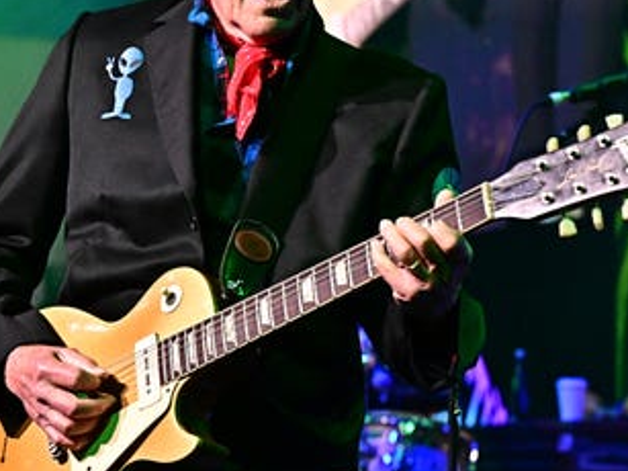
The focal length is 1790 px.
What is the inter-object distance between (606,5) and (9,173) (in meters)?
4.62

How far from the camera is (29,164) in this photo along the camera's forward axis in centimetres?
295

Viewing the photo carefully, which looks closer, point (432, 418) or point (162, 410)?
point (162, 410)

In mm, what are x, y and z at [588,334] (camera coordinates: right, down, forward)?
(1113, 403, 7246)

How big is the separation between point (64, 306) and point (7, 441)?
0.25m

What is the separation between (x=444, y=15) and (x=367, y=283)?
17.8ft

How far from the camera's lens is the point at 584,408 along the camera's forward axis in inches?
253

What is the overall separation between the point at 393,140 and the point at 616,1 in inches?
179

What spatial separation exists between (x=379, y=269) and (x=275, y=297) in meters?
0.18

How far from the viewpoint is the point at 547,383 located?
7290 mm

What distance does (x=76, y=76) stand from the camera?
9.77ft

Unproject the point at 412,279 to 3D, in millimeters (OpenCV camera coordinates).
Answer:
(140, 62, 2537)

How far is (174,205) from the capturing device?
110 inches

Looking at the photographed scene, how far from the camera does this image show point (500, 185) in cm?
262

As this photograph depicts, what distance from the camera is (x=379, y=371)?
677 centimetres

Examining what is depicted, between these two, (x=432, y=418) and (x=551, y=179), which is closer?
(x=551, y=179)

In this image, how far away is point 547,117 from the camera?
717 centimetres

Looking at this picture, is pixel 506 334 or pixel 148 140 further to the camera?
pixel 506 334

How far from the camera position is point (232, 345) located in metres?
2.66

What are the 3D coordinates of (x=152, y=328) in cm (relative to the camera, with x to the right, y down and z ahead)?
(-25, 14, 276)

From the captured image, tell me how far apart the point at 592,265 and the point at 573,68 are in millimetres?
804
